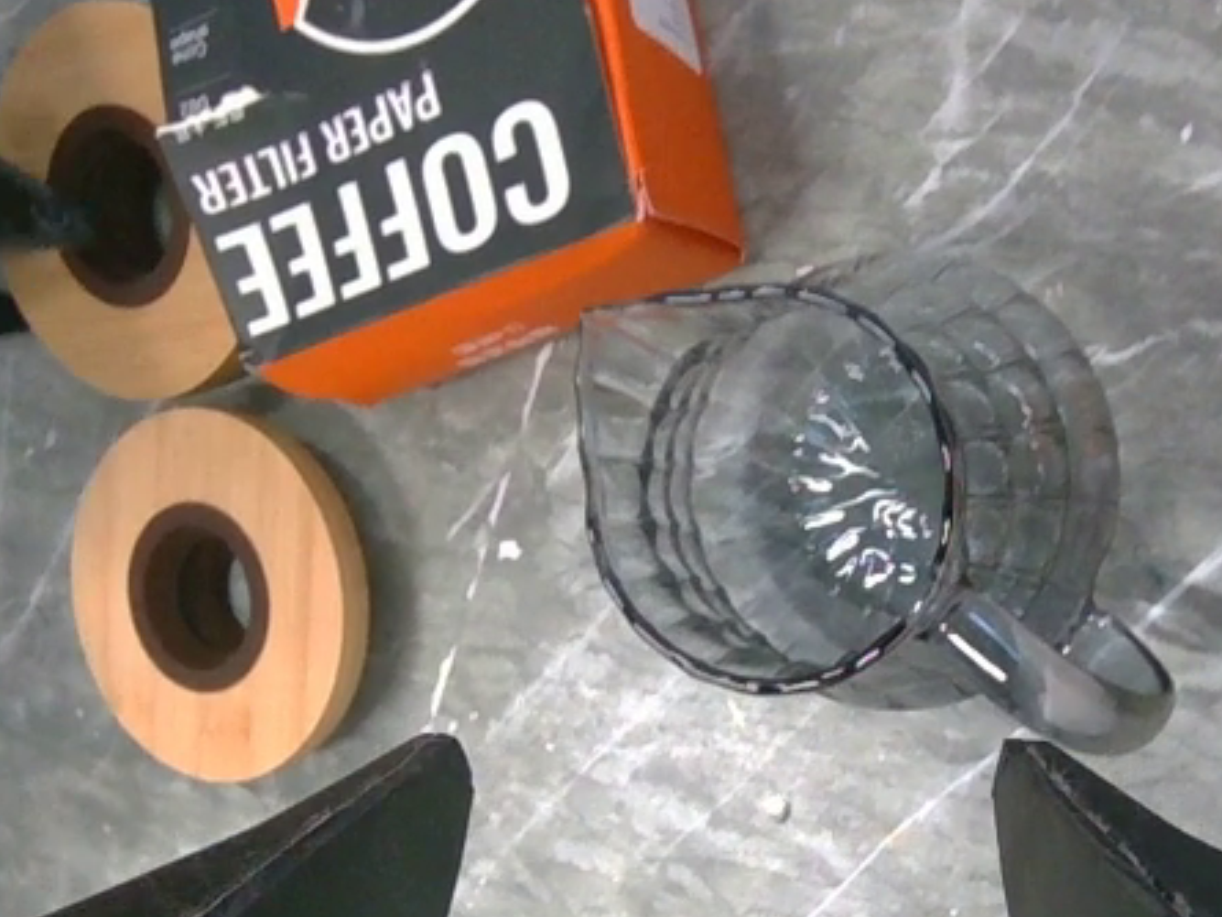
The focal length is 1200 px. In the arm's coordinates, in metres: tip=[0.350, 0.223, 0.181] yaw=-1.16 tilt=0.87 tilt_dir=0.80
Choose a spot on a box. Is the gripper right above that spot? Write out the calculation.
Box: pixel (443, 135)
Where the gripper would land: (935, 673)
Gap right in the image ≈ -0.131 m
Gap up in the image ≈ 0.122 m
Image right, in the arm's axes = (cos(yaw), sin(yaw)) = (cos(-1.16), sin(-1.16)) = (0.399, -0.917)
Image up, in the arm's axes = (-sin(yaw), cos(yaw)) = (0.917, 0.399)
Move = gap right × image right + gap up × image up = -0.131 × (0.399, -0.917) + 0.122 × (0.917, 0.399) = (0.060, 0.169) m
Target = tip + move = (0.350, 0.223) + (0.060, 0.169) = (0.410, 0.392) m
Length of the move = √(0.060² + 0.169²) = 0.179 m
Lined up (within 0.02 m)? 0.179 ≥ 0.02, so no
